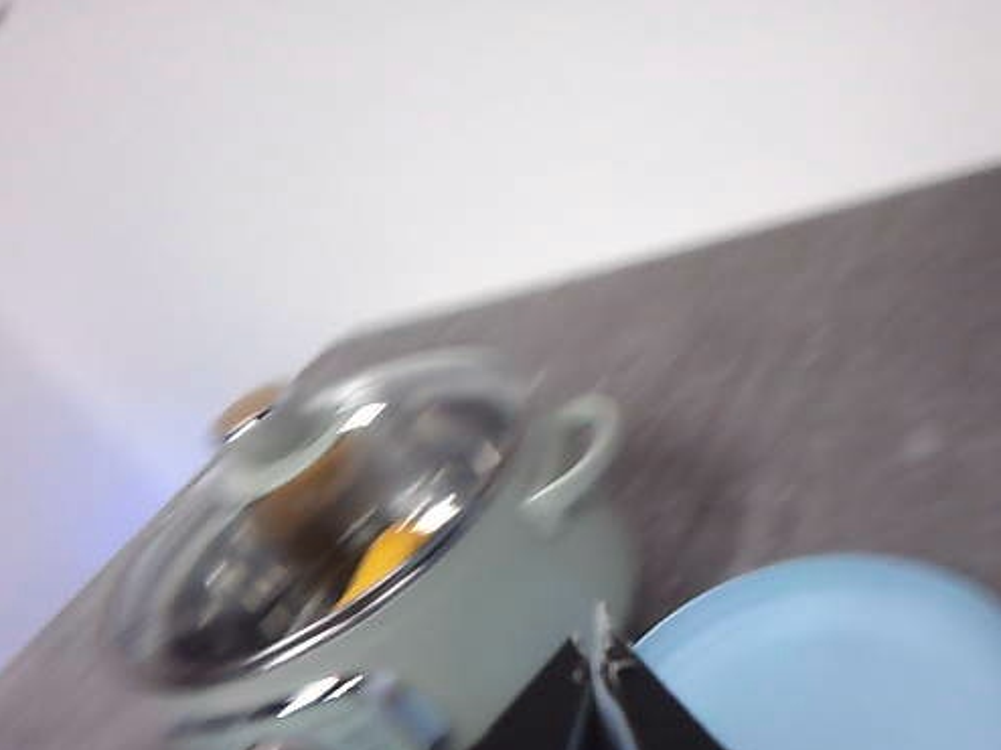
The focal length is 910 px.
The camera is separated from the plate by 38 cm.
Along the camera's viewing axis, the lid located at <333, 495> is 55 cm out.
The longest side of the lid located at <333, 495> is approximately 22 cm.
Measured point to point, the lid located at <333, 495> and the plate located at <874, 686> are 33 cm apart.
